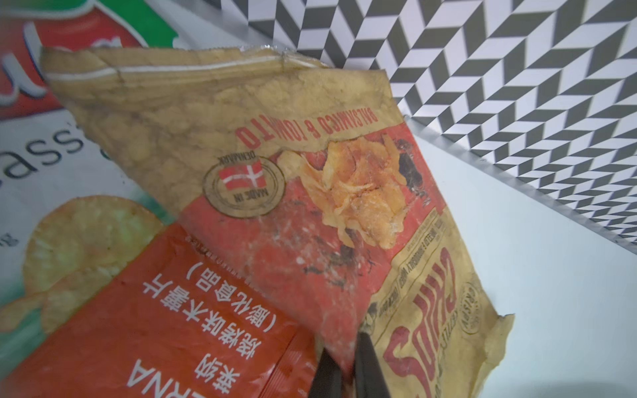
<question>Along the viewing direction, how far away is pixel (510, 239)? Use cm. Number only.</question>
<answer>30.8</answer>
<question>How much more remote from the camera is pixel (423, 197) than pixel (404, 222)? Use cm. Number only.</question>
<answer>3.0</answer>
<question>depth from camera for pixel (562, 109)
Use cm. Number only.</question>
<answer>23.6</answer>
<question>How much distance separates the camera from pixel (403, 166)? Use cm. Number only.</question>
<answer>20.9</answer>
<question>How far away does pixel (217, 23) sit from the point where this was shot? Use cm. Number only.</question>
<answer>20.0</answer>
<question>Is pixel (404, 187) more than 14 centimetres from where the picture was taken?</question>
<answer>yes</answer>
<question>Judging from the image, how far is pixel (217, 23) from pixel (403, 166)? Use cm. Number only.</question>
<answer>20.8</answer>
